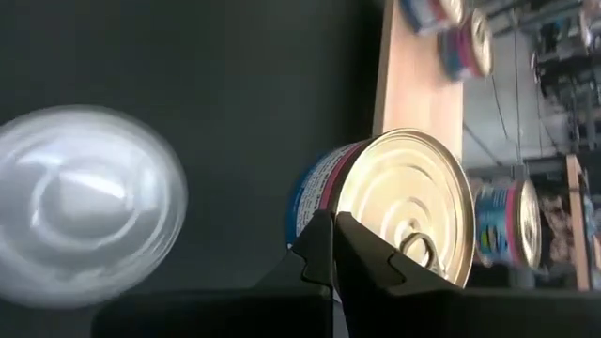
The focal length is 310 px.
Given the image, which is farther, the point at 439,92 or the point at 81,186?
the point at 439,92

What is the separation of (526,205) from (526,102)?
4178 mm

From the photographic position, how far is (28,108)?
148 mm

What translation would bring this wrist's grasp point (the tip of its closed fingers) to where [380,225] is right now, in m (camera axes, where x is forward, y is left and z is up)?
(0.017, -0.021, -0.005)

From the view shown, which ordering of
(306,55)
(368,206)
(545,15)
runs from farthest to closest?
(545,15) → (306,55) → (368,206)

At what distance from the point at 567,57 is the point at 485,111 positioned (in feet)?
4.007

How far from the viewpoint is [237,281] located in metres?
0.223

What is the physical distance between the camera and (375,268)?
65 millimetres

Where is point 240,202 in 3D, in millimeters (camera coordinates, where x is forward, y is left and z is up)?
(230, 48, -24)

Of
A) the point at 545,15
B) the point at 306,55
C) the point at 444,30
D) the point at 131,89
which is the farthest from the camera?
the point at 545,15

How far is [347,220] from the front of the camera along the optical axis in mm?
95

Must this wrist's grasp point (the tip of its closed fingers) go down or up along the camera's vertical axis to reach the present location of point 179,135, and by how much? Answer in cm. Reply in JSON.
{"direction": "up", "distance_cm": 4.1}

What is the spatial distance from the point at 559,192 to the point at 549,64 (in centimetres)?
231.8

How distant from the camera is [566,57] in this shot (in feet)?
11.144

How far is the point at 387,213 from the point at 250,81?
0.539 ft

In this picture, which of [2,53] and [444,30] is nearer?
[2,53]

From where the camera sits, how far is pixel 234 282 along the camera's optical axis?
0.222 m

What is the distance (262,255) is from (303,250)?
177mm

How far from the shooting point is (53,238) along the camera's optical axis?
0.467 feet

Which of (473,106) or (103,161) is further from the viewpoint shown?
(473,106)

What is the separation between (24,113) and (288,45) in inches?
7.70

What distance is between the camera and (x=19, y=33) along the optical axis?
5.82 inches

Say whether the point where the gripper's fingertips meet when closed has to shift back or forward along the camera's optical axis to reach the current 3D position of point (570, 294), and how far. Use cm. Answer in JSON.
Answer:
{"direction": "back", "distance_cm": 7.3}

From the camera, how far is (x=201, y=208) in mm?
208

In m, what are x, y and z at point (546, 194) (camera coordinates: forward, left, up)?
(2.167, -1.737, -0.178)

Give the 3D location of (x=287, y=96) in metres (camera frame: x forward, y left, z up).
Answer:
(0.269, 0.014, 0.065)

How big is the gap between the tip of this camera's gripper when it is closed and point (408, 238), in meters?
0.043
